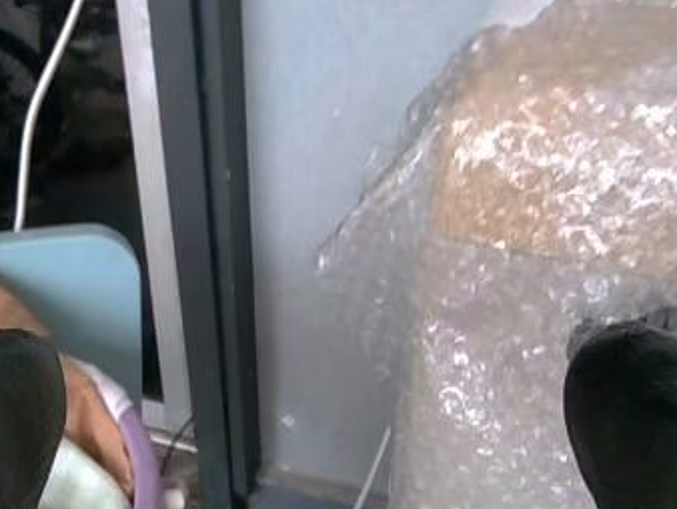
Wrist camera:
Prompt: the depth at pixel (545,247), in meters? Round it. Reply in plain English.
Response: The estimated depth of pixel (545,247) from the camera is 0.27 m.

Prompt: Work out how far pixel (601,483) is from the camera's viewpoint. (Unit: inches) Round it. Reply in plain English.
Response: Pixel (601,483) is at a depth of 4 in.

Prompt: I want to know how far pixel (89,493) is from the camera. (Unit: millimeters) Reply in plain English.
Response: Relative to the camera, pixel (89,493) sits at a depth of 443 mm.

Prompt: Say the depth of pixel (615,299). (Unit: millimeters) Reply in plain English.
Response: Seen from the camera, pixel (615,299) lies at a depth of 262 mm.

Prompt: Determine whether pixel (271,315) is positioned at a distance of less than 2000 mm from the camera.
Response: Yes

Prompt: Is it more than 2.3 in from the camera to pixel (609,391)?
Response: Yes

